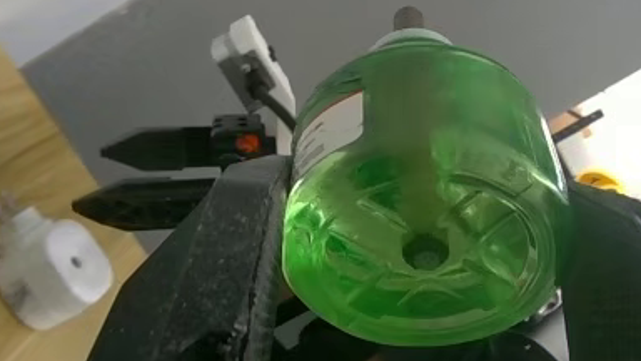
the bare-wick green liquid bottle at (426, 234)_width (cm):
3.9
